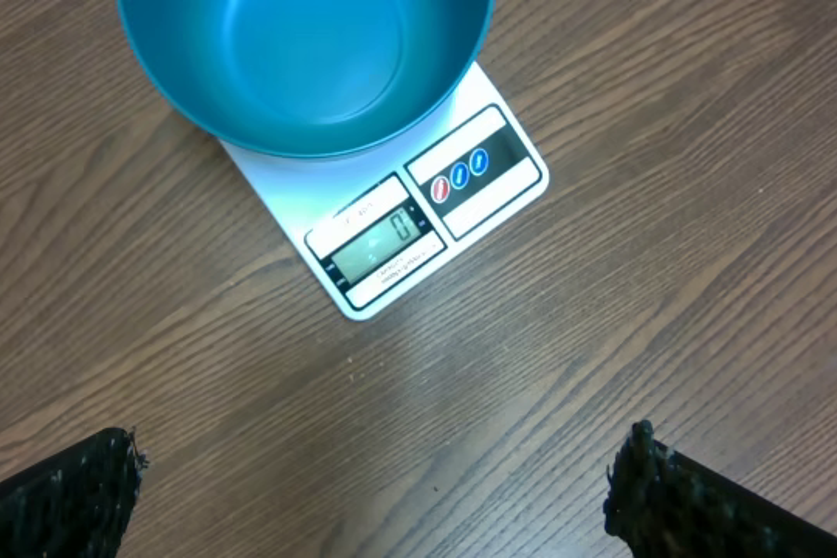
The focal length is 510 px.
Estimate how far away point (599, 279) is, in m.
0.321
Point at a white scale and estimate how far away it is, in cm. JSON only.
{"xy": [383, 210], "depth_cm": 29.9}
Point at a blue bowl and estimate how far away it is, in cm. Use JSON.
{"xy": [304, 78], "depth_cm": 29.1}
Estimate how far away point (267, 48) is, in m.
0.286
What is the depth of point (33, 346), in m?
0.312
